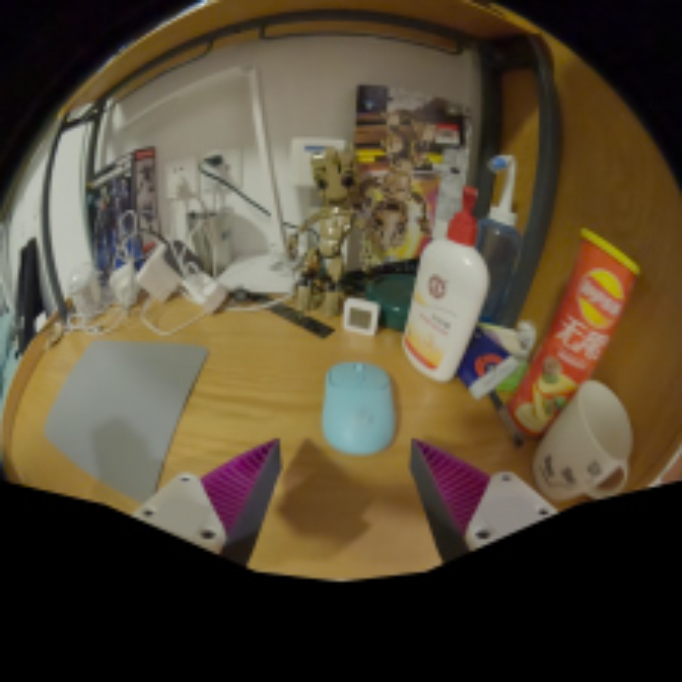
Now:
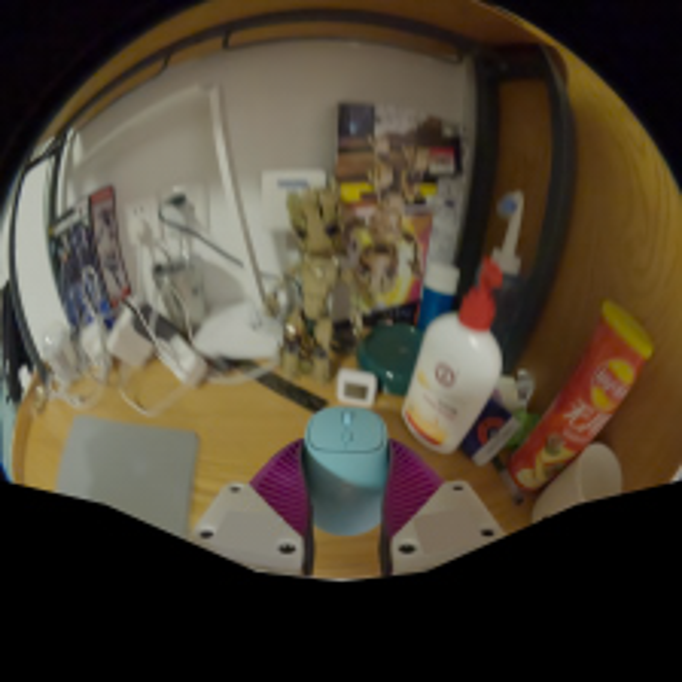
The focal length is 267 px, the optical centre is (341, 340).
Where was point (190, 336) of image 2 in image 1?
[214, 274]
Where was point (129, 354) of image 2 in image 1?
[155, 287]
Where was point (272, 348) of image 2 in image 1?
[289, 286]
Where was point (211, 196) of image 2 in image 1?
[245, 159]
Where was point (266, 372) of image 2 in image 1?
[280, 304]
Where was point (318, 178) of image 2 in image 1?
[339, 144]
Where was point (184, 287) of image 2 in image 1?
[214, 230]
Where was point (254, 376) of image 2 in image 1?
[268, 306]
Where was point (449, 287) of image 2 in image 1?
hidden
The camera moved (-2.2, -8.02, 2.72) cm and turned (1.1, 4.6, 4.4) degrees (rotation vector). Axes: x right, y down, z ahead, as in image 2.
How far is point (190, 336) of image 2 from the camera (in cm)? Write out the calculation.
Same point in image 1: (214, 274)
Lens distortion: too large to triangulate
Estimated depth ≈ 37.2 cm
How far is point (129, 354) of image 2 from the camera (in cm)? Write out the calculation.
Same point in image 1: (155, 287)
Lens distortion: too large to triangulate
Estimated depth ≈ 31.6 cm
